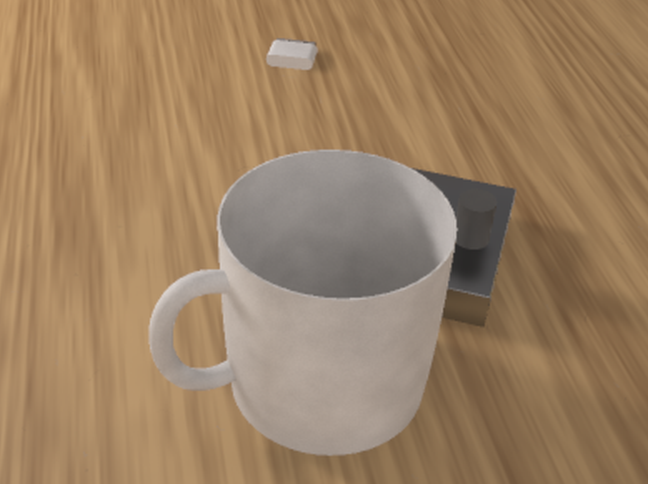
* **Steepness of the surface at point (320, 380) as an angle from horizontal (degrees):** 89 degrees
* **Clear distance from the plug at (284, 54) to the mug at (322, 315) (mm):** 246 millimetres
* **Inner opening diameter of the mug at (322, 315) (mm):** 97 millimetres
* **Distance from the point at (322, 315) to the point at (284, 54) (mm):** 359 millimetres
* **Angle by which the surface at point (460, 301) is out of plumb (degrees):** 0 degrees
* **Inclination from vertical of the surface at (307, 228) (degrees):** 1 degree
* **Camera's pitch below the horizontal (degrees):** 40 degrees
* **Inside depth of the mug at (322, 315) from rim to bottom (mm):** 96 millimetres
